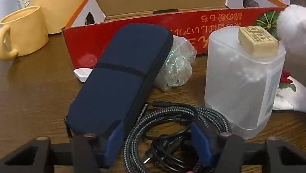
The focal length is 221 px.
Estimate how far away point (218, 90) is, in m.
0.188
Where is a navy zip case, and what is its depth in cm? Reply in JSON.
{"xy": [123, 78], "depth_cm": 20.4}
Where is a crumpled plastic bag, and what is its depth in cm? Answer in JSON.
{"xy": [177, 63], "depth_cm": 24.0}
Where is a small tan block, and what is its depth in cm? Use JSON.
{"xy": [257, 40], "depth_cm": 14.4}
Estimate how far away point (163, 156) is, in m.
0.160
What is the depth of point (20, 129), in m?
0.212
